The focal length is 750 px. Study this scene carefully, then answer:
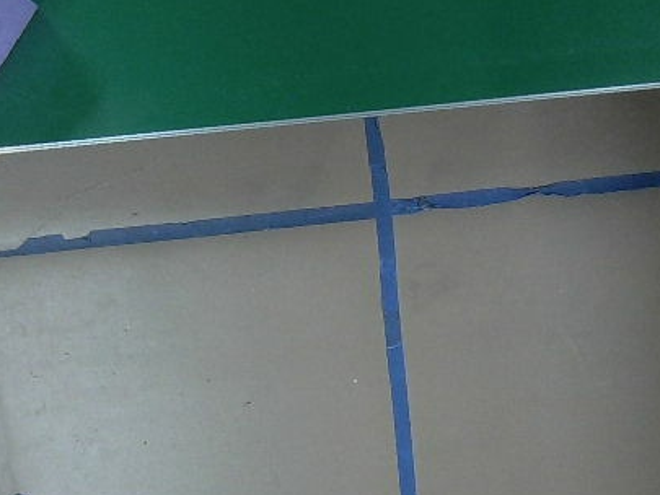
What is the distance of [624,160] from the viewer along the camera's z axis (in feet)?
1.531

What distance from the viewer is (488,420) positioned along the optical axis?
47.2cm

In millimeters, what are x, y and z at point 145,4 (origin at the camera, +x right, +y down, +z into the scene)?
(-90, -118, 376)

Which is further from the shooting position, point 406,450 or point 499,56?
point 406,450

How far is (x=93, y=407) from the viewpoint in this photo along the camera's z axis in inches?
18.15

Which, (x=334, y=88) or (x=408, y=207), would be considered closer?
(x=334, y=88)

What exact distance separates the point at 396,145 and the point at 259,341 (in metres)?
0.146

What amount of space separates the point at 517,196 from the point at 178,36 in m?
0.221

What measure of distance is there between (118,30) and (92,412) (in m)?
0.229

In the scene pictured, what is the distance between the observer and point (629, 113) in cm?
46.5

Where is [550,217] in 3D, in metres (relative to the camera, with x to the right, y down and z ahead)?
(0.136, -0.019, 0.466)

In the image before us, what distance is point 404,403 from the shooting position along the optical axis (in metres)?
0.469

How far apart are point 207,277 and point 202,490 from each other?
0.135 metres

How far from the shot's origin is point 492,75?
384mm

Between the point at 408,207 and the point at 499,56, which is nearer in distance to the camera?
the point at 499,56

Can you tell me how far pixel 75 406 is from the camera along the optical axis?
46.0cm

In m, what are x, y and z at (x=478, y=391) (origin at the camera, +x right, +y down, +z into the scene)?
(0.094, 0.091, 0.471)

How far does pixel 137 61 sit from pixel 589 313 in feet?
0.998

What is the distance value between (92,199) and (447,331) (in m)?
0.230

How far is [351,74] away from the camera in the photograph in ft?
1.252

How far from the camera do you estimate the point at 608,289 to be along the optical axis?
47.1 cm
